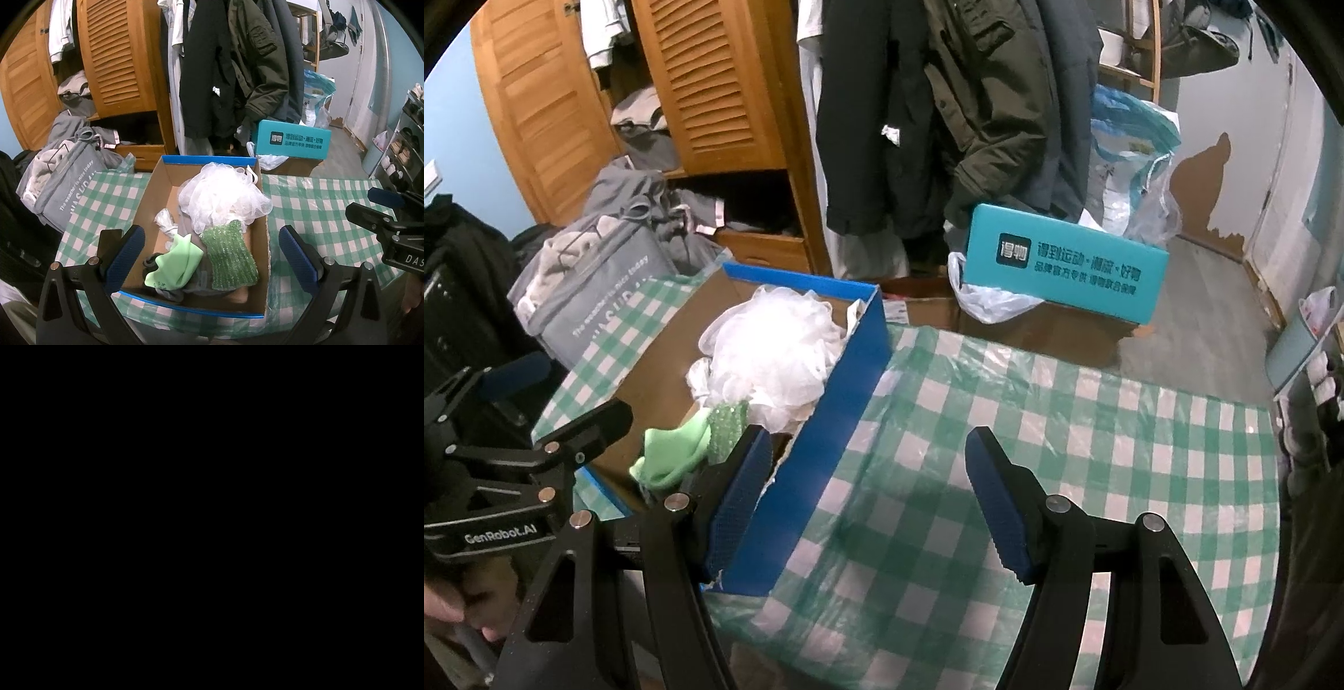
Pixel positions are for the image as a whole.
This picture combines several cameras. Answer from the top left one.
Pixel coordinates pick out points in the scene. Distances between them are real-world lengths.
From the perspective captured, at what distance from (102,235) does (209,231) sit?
31.2 cm

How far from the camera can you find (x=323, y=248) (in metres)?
0.30

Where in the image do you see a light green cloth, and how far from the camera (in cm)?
(177,263), 25.1 cm

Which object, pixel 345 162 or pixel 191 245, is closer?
pixel 191 245

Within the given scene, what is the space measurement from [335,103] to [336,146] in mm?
563

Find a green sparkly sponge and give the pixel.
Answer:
[230,257]

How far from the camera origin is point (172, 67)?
0.54 metres

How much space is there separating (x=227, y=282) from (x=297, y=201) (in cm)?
30.4

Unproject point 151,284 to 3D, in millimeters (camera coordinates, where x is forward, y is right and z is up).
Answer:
(229, -106, -186)

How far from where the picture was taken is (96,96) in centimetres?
62.3

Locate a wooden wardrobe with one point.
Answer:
[117, 58]

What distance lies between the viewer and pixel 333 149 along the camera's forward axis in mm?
1173

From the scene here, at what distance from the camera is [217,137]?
3.103ft

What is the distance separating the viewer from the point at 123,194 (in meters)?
0.44

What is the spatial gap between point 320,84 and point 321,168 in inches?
28.54

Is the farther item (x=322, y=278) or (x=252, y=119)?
(x=252, y=119)

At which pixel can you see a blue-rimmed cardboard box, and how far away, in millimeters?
(156, 201), 354 millimeters

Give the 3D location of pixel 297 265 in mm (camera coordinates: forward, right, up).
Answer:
(75, 50, -51)

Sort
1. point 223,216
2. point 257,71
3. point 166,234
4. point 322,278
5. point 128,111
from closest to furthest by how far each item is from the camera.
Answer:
point 322,278, point 223,216, point 166,234, point 257,71, point 128,111

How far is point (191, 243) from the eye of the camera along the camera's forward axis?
0.921ft

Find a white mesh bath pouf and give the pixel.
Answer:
(225, 196)

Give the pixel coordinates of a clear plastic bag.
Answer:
(166, 222)

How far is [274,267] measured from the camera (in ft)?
0.91
